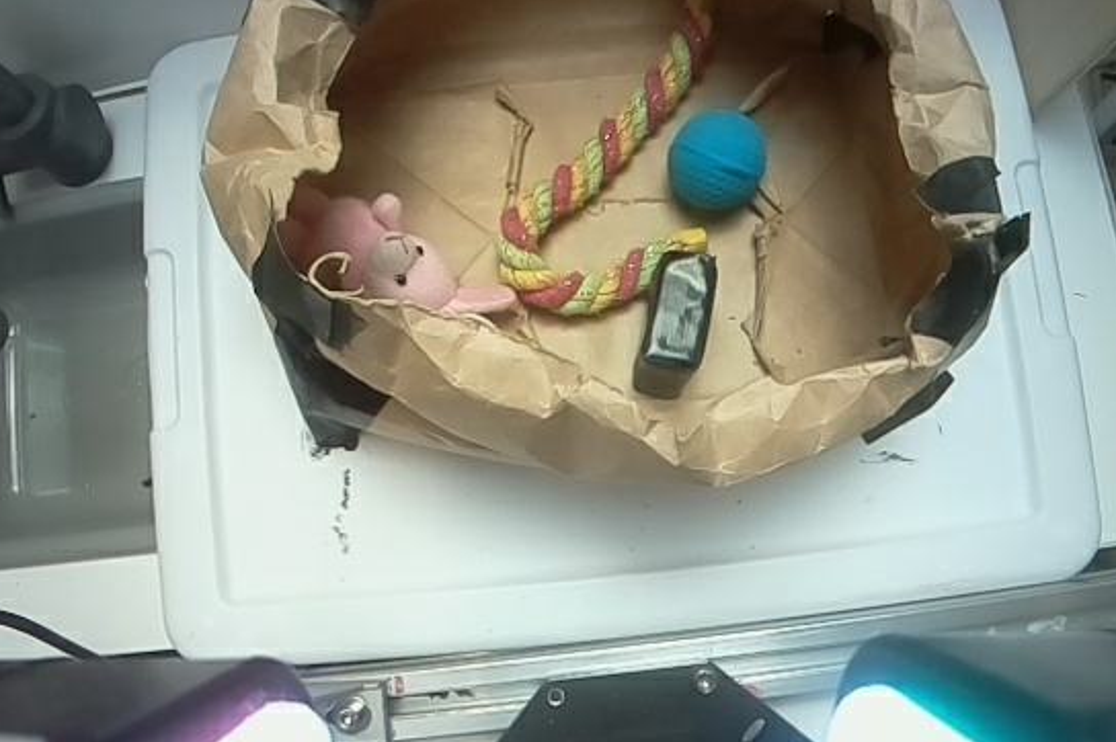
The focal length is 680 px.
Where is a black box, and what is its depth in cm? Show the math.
Pixel: (675, 322)
Opposite edges: (660, 398), (694, 255)
Size in the image = sqrt((694 - 660)^2 + (398 - 255)^2) = 147 px
Real size ≈ 5.9 cm
Depth = focal length * real size / size in the image = 680 * 5.9 / 147 = 27.3 cm
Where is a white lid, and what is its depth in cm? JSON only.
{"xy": [614, 542], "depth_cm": 28.3}
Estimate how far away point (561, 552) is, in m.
0.282
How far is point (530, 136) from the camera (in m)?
0.300
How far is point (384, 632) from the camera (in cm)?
27.6
